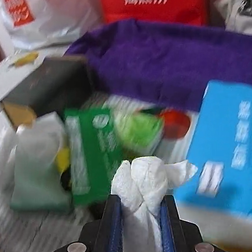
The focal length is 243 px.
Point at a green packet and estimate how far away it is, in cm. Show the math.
Pixel: (92, 160)
Edges: (70, 158), (124, 153)
Size in the image = √((124 - 70)² + (158 - 153)²) = 54 px
Physical size ≈ 5.3 cm
Distance = focal length · physical size / size in the image = 243 · 5.3 / 54 = 23.8 cm
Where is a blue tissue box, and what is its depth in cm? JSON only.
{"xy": [238, 160], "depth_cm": 17.6}
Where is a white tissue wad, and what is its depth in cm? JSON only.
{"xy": [149, 184], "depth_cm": 11.7}
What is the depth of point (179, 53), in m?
0.42
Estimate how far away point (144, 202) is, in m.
0.12
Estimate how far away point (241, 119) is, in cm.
20.6
